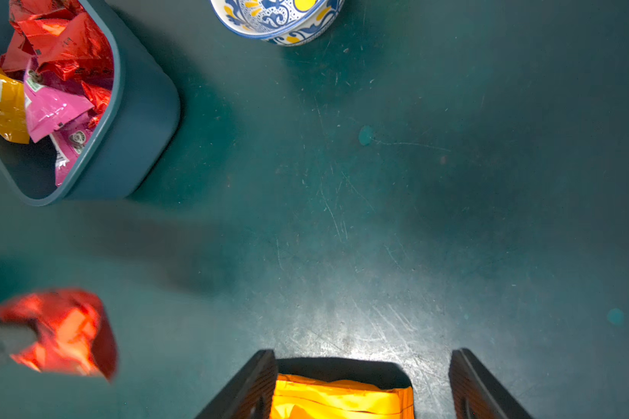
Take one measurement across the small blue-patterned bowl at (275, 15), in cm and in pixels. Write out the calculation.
Physical size: about 8.6 cm
Opposite edges: (223, 22), (331, 22)
Apparent size = 331 - 223 = 108 px
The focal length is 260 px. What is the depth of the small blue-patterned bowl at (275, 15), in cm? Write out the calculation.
Depth = focal length * physical size / apparent size = 260 * 8.6 / 108 = 20.7 cm
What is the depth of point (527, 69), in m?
0.190
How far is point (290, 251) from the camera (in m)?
0.234
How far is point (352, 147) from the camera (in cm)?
22.4
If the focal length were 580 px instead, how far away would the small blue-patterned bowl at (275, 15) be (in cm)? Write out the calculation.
Depth = focal length * physical size / apparent size = 580 * 8.6 / 108 = 46.2 cm
